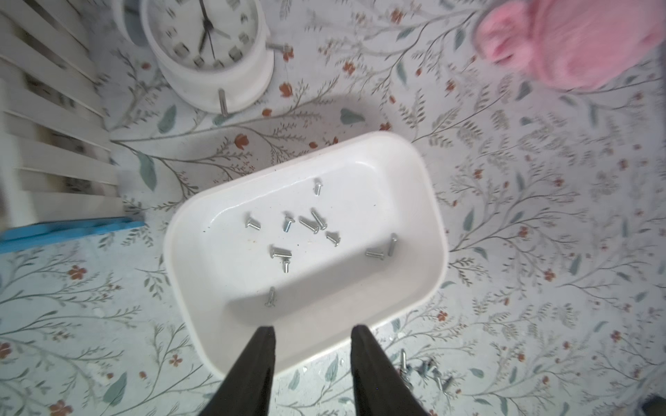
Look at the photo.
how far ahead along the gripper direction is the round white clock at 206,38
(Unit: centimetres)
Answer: 19.1 centimetres
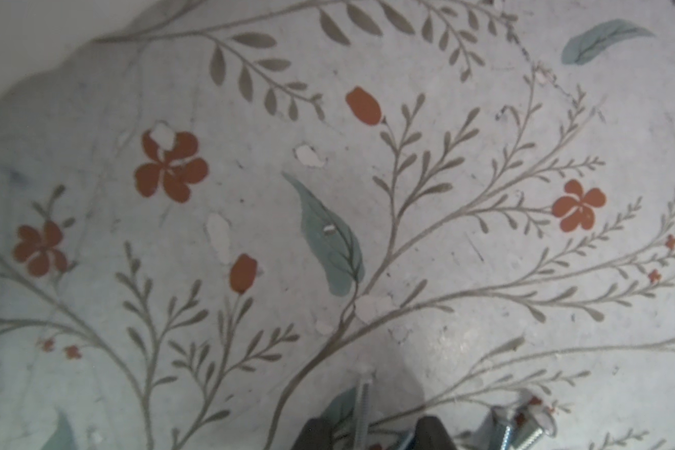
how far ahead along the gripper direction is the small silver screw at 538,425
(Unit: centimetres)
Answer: 0.5 centimetres
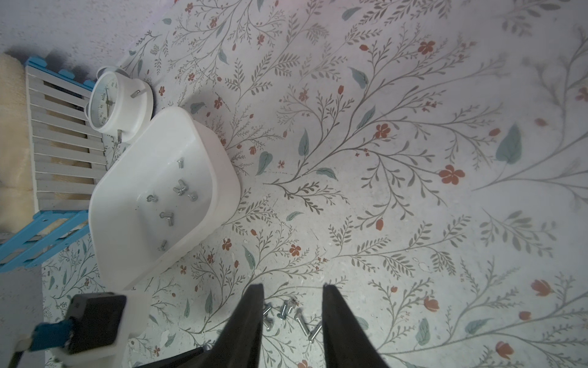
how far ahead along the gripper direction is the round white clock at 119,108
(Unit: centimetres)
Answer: 28.6 centimetres
